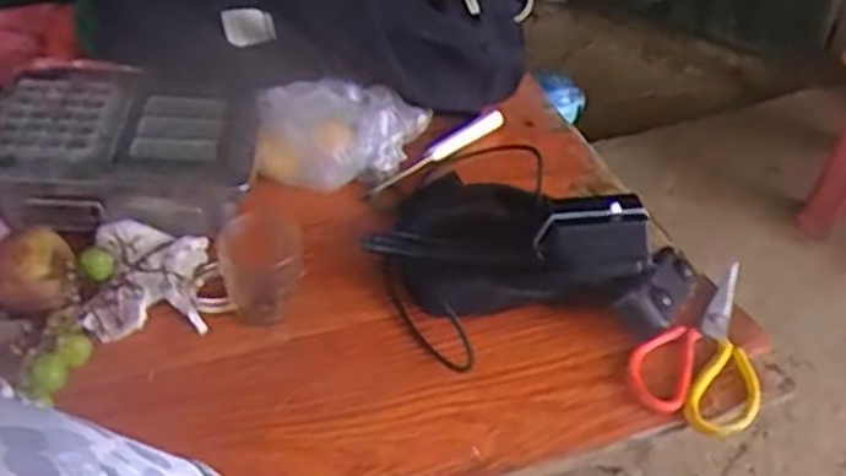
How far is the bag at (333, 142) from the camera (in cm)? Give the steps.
Edges: (259, 112), (431, 118)
True span across the view ≈ 16.5 cm
Apparent span = √((431 − 259)² + (118 − 112)²) = 172 px
Focal length ≈ 890 px
Depth = focal length × true span / apparent span = 890 × 16.5 / 172 = 85.4 cm
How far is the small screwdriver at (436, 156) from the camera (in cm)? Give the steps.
Edges: (368, 194), (502, 113)
True span across the view ≈ 16.0 cm
Apparent span = √((502 − 368)² + (194 − 113)²) = 157 px
Depth = focal length × true span / apparent span = 890 × 16.0 / 157 = 90.7 cm
